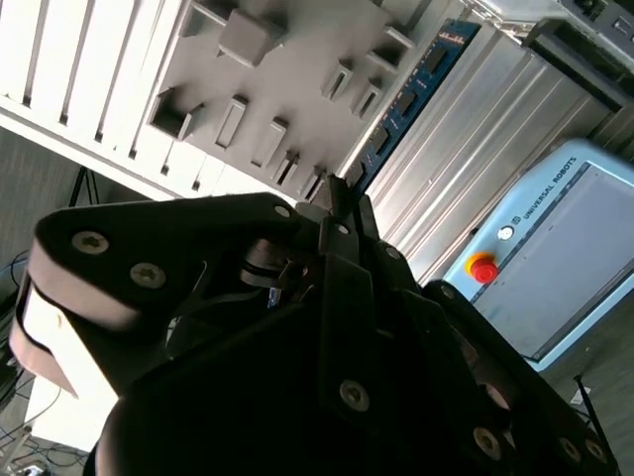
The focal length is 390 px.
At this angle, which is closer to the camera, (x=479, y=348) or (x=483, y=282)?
(x=479, y=348)

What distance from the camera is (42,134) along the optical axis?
44.7 centimetres

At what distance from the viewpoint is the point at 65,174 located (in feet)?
4.54

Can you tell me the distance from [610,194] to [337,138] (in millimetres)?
311

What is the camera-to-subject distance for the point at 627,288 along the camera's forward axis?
0.49 metres

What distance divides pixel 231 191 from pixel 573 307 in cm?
47.1

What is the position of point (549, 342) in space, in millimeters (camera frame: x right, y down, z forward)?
(330, 152, 550)

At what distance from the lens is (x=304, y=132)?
432mm

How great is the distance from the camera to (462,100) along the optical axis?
1.371 ft

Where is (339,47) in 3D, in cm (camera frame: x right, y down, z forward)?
(2.3, -18.6, 38.7)

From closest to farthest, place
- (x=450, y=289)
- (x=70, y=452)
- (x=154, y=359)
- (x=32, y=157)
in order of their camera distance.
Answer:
1. (x=154, y=359)
2. (x=450, y=289)
3. (x=32, y=157)
4. (x=70, y=452)

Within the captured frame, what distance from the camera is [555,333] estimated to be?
541 mm

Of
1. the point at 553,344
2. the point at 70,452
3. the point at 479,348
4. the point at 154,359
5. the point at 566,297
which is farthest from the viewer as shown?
the point at 70,452

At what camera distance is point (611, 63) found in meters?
0.26

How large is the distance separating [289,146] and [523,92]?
0.26 m

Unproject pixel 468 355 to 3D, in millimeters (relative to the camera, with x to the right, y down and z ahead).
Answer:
(43, 34, 110)

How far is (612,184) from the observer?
1.396 feet

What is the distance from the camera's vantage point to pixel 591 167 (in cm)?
41.4

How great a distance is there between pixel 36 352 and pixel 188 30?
349mm

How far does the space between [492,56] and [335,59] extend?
16.0 centimetres

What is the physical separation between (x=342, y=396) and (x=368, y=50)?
387 mm

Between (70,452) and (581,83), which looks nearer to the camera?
(581,83)

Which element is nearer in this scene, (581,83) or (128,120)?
(581,83)
